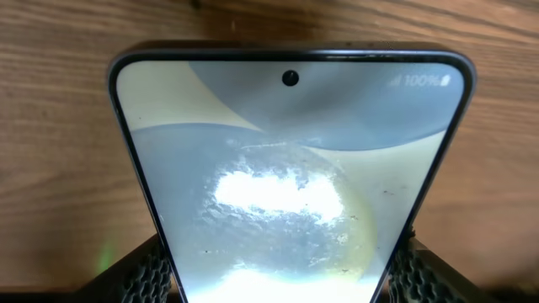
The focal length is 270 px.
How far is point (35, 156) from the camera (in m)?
0.157
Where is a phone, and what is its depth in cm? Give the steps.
Position in the image: (287, 135)
Endpoints: (136, 172), (434, 172)
Size in pixels = 434 - 136 = 298 px
Actual size: about 7.8 cm
Distance = focal length * actual size / size in pixels = 270 * 7.8 / 298 = 7.1 cm
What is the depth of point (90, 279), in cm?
28.3
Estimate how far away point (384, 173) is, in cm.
7.1
